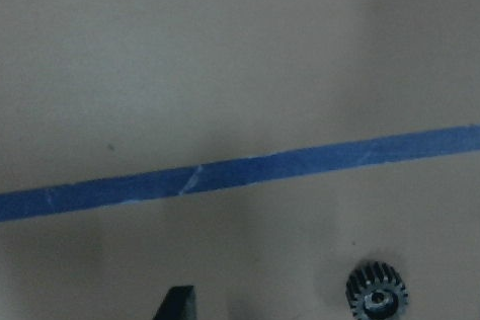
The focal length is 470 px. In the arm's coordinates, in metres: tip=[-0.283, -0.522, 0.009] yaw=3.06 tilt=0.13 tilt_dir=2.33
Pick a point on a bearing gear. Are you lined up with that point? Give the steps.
Bearing gear: at (377, 295)
Where the gripper would land: (328, 269)
Gap right in the picture ≈ 0.018 m
Gap up in the picture ≈ -0.012 m
Picture right, in the arm's axes = (cos(yaw), sin(yaw)) = (cos(3.06), sin(3.06)) = (-0.997, 0.082)
Picture up, in the arm's axes = (-sin(yaw), cos(yaw)) = (-0.082, -0.997)
Move = gap right × picture right + gap up × picture up = 0.018 × (-0.997, 0.082) + (-0.012) × (-0.082, -0.997) = (-0.017, 0.013) m
Goal = tip + move = (-0.283, -0.522) + (-0.017, 0.013) = (-0.300, -0.509) m
Distance to move = √((-0.017)² + 0.013²) = 0.021 m
Lined up (within 0.02 m)? 0.021 ≥ 0.02, so no
